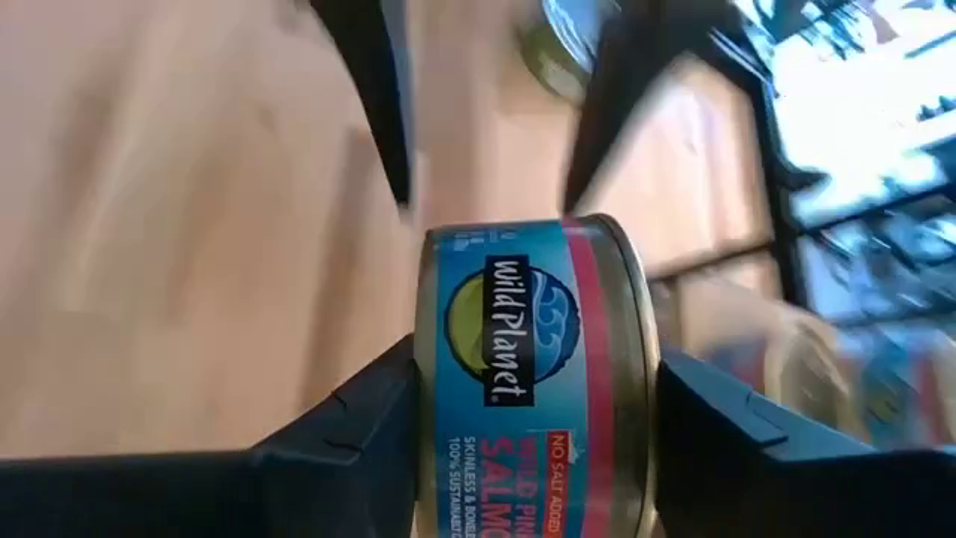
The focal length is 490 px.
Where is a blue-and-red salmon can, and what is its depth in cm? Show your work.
Location: (538, 392)
Endpoints: (420, 375), (656, 375)
Span in pixels = 656 − 420 = 236 px
Physical span ≈ 4.1 cm
Distance from the camera = focal length × physical span ÷ span in pixels = 490 × 4.1 ÷ 236 = 8.5 cm
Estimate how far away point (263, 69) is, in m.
0.233
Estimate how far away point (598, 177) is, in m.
0.162
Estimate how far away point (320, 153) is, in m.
0.238
